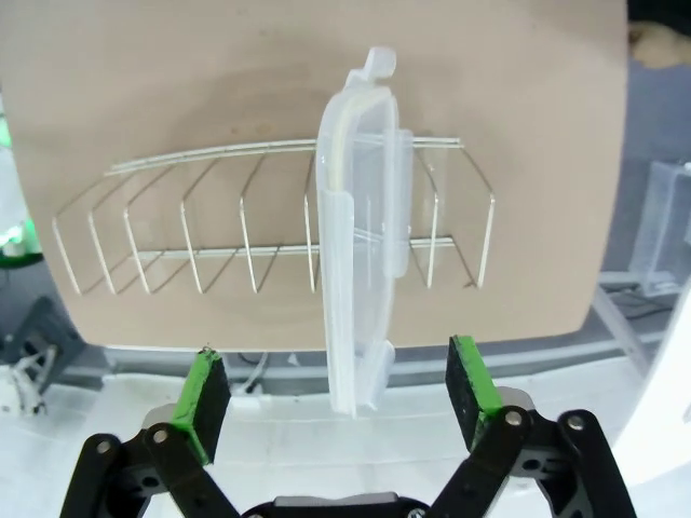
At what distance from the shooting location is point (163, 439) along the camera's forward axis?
0.088 meters

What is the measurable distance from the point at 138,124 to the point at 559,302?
410 millimetres

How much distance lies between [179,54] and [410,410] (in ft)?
4.797

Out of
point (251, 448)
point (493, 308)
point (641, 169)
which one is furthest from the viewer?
point (251, 448)

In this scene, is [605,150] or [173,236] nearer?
[605,150]

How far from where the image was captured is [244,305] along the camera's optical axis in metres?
0.357

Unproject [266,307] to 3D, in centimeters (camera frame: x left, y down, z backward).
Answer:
(7.7, 4.0, -35.6)

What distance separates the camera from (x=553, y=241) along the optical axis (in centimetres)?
30.2

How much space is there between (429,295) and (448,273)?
0.026 metres

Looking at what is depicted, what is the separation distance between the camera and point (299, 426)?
144.1 centimetres

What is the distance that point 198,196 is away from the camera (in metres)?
0.319

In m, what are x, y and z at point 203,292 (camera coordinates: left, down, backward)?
(0.139, 0.027, -0.356)

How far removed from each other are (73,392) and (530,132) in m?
2.775

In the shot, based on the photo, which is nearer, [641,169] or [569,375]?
[641,169]

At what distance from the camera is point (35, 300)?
5.371 feet

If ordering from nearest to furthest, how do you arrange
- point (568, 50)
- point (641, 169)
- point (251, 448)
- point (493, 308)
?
point (568, 50) → point (493, 308) → point (641, 169) → point (251, 448)

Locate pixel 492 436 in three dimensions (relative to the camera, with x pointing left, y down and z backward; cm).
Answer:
(-3.6, 4.3, -8.6)

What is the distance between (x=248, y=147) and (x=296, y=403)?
1.403m

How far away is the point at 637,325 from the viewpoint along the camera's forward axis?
52.69 inches

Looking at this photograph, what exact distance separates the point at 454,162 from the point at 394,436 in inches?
51.73

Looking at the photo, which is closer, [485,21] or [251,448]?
[485,21]

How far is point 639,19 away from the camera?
0.212 m

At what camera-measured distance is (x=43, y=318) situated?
1696mm
